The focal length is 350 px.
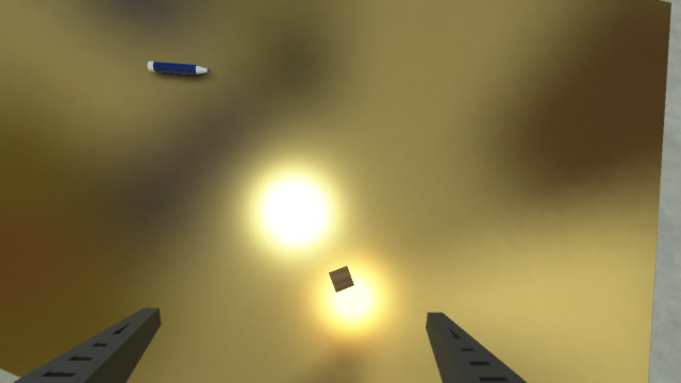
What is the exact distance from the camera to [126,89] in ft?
1.69

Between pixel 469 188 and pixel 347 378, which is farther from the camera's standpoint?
pixel 469 188

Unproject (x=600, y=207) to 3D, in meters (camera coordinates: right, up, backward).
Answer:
(0.319, -0.020, -0.429)

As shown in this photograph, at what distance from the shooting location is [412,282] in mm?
411

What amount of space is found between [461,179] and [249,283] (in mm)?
294

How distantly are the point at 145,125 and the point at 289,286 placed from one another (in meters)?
0.31

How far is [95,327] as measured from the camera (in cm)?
41.1

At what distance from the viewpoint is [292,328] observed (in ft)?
1.31

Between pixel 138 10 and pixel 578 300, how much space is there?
0.74m

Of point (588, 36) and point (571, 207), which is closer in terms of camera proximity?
point (571, 207)

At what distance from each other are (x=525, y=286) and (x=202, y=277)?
38.1cm

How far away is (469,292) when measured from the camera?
0.41 m

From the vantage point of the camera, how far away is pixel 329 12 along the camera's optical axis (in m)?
0.54

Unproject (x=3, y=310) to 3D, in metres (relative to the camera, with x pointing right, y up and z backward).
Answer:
(-0.407, -0.143, -0.422)

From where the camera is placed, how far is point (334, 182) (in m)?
0.45

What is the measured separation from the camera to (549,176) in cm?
44.4

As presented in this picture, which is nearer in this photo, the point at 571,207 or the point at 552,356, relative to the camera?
the point at 552,356

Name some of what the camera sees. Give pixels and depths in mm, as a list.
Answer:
- marker (176, 68): 507 mm
- cube (342, 279): 393 mm
